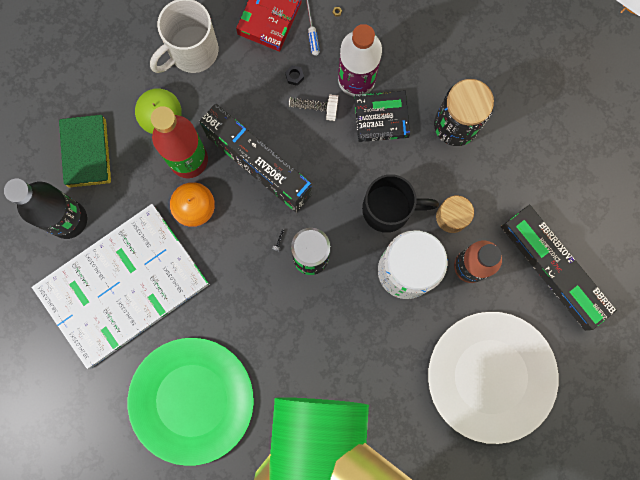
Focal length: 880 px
* **depth at the plate @ x=493, y=377:** 1.29 m
* **pixel x=53, y=279 distance from viewpoint:** 1.29 m
* **distance from camera to the bottle @ x=478, y=261:** 1.19 m
* **depth reading for the mug @ x=184, y=32:** 1.36 m
* **pixel x=444, y=92–the plate @ x=493, y=377 distance:** 0.44 m
* **pixel x=112, y=234 z distance from camera:** 1.30 m
